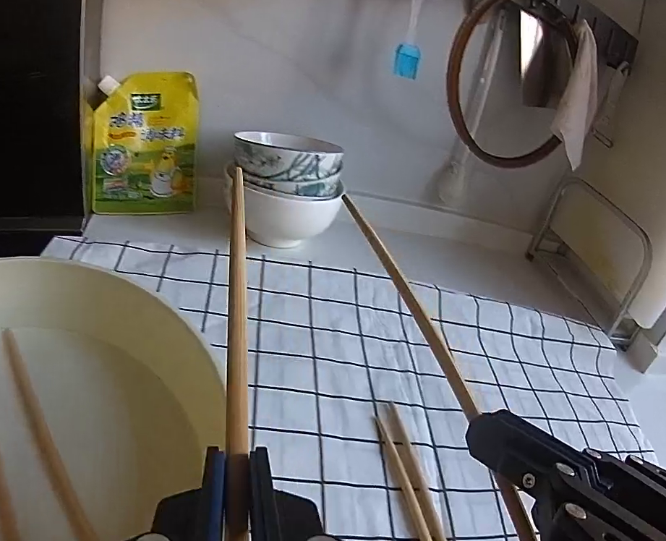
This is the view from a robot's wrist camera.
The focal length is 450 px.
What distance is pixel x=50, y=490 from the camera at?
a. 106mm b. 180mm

b

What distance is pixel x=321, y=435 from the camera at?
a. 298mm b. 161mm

a

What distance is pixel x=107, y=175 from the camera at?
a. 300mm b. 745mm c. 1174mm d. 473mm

d

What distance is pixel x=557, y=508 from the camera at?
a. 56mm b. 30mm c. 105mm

c

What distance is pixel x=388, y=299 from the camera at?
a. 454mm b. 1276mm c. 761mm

a

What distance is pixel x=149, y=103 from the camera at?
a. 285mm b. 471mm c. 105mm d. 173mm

b

